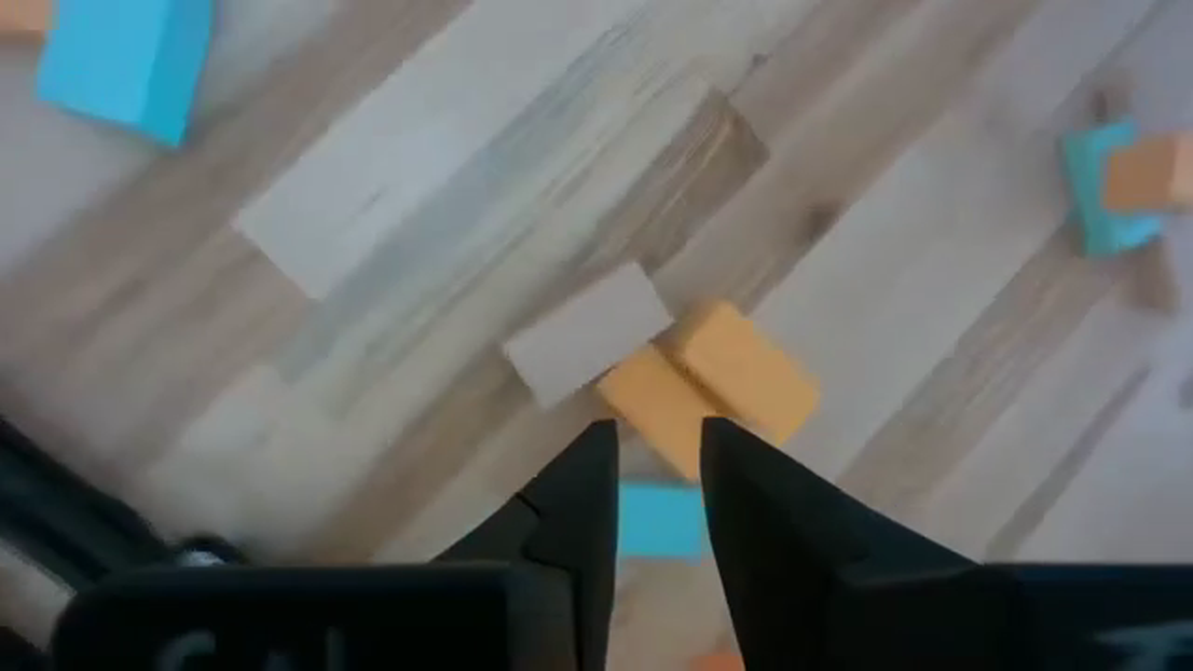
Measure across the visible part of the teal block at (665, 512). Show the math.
True span ≈ 3.1 cm
Edge pixels: (663, 558), (667, 486)
Span in pixels = √((667 - 663)² + (558 - 486)²) = 72 px
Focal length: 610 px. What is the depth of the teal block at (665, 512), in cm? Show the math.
Depth = focal length × true span / span in pixels = 610 × 3.1 / 72 = 26.3 cm
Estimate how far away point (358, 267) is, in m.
0.240
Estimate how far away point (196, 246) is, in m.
0.228
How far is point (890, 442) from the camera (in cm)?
29.5
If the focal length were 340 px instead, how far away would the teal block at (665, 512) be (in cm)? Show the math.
Depth = focal length × true span / span in pixels = 340 × 3.1 / 72 = 14.6 cm
